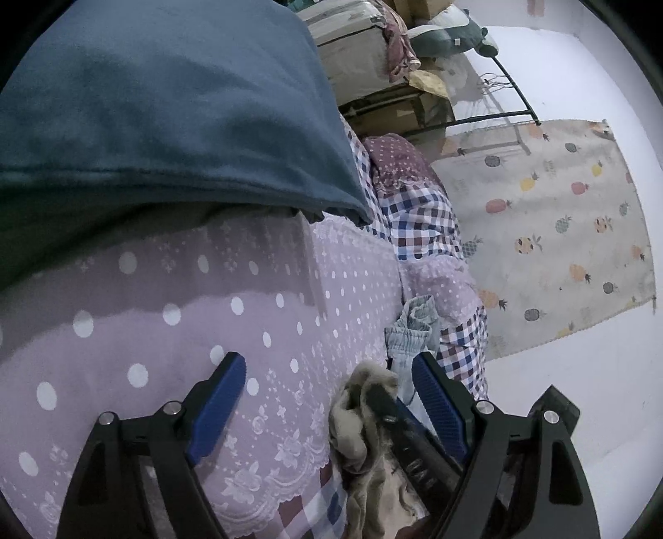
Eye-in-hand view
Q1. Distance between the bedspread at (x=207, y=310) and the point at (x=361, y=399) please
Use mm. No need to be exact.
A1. 148

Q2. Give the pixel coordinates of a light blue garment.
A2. (x=410, y=331)

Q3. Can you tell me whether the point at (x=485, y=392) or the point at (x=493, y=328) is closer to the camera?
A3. point at (x=485, y=392)

